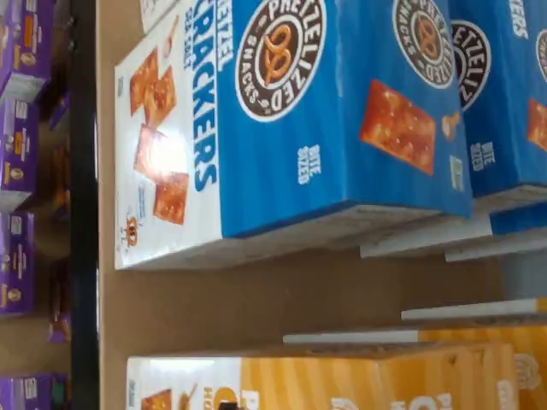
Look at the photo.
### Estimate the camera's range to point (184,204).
approx. 259 mm

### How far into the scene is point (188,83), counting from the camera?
approx. 266 mm

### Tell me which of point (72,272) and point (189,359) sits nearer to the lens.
point (189,359)

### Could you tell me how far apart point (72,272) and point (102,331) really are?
approx. 74 mm

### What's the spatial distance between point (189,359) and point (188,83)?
approx. 140 mm

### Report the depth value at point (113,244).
approx. 334 mm

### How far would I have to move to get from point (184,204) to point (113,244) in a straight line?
approx. 99 mm

